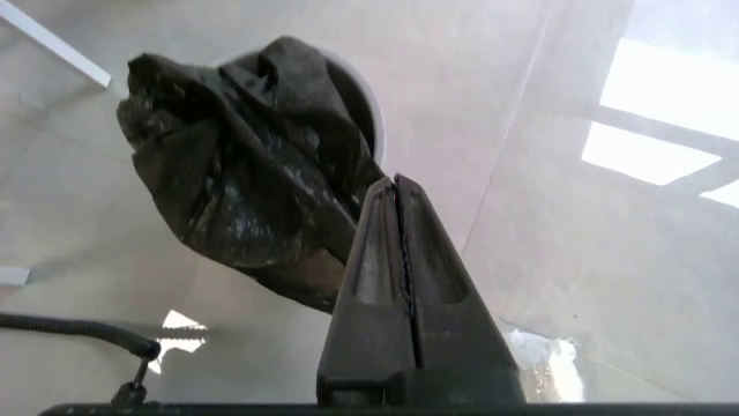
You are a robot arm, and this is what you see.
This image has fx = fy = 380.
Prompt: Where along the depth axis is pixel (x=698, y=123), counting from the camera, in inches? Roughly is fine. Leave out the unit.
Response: 22

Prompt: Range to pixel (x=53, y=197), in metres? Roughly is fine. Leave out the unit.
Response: 0.67

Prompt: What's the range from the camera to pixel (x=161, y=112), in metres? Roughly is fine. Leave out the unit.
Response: 0.33

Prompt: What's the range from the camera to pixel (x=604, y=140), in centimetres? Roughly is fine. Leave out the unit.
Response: 58

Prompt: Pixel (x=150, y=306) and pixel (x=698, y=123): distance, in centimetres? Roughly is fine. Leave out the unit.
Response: 91

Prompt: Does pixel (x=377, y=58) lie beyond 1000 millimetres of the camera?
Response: no

